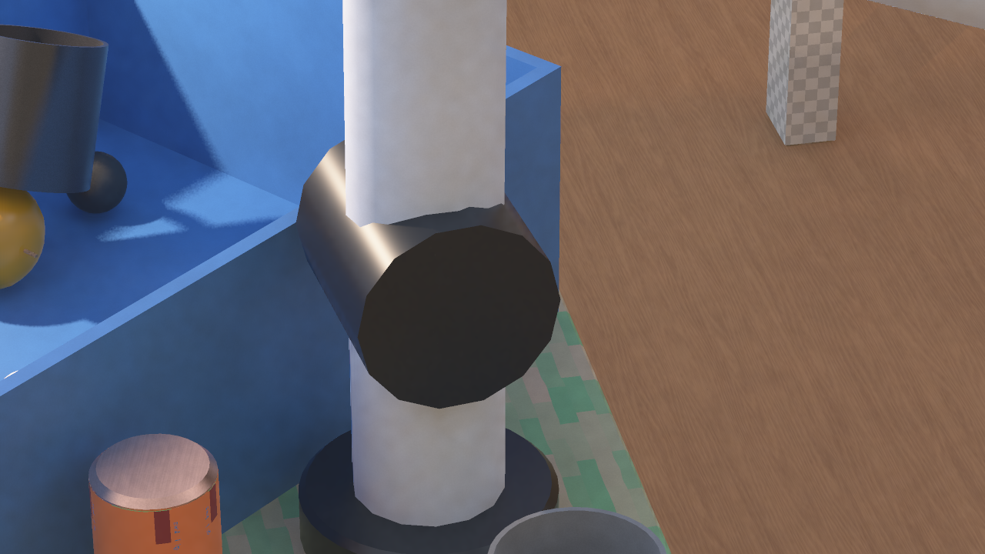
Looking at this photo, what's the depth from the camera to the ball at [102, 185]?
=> 2.20 m.
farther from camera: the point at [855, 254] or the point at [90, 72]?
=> The point at [855, 254].
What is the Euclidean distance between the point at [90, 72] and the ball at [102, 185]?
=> 0.12 m.
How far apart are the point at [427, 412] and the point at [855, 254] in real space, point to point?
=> 1.92 m.
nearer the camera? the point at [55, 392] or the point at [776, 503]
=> The point at [55, 392].
